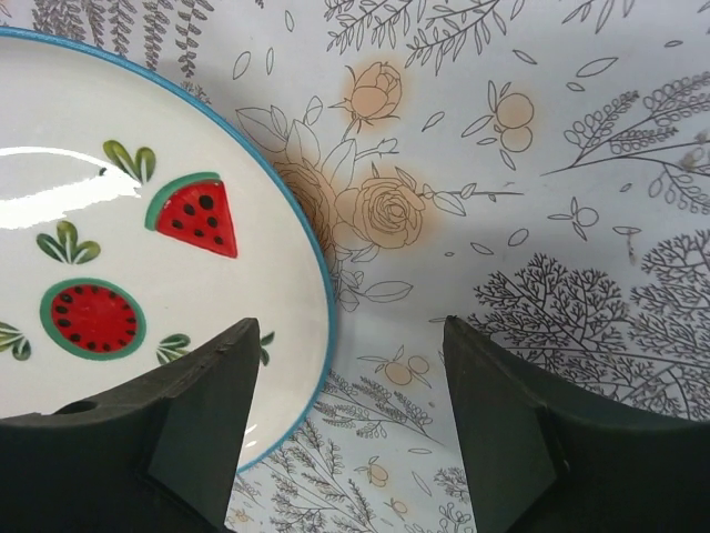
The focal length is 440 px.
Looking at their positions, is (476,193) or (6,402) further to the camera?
(6,402)

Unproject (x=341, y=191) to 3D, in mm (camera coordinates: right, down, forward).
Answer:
(-5, -29, 160)

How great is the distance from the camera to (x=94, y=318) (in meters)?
0.183

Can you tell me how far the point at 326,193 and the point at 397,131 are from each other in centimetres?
3.7

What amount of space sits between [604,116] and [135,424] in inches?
5.03

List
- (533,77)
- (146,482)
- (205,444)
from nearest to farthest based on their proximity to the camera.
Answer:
(146,482), (205,444), (533,77)

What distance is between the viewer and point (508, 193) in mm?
133

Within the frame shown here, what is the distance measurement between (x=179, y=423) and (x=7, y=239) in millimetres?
139

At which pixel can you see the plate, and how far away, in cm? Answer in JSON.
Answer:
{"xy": [123, 245], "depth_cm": 17.0}

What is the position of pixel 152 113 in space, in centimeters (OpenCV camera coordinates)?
(-6.8, -5.3, 14.4)

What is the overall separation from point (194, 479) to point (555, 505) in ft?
0.224

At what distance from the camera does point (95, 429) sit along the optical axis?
0.185 feet

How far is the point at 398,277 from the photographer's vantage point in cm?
16.2

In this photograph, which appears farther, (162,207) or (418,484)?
(418,484)

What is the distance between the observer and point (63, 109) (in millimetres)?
145

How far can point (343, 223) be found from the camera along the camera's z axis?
165mm

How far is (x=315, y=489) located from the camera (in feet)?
0.765

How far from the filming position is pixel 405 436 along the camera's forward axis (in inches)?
7.43
